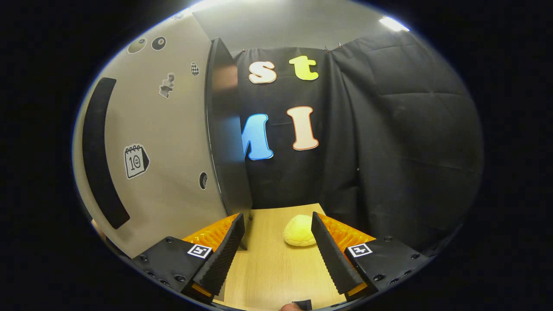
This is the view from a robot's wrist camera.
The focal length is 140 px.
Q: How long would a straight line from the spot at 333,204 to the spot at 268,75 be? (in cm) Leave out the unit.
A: 105.9
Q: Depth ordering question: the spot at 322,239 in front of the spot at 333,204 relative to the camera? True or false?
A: true
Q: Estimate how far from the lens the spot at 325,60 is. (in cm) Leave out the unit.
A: 74.8
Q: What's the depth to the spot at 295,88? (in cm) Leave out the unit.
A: 76.5
